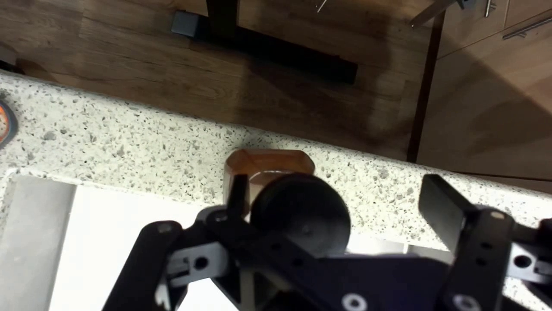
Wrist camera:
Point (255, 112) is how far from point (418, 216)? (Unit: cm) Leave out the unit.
91.7
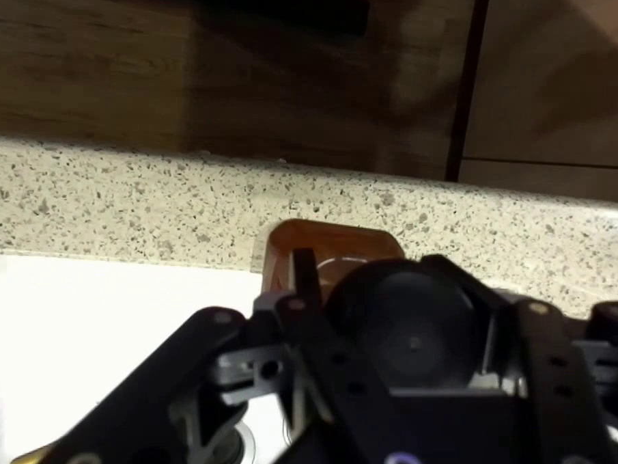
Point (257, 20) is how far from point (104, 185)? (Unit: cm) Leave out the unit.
97.1
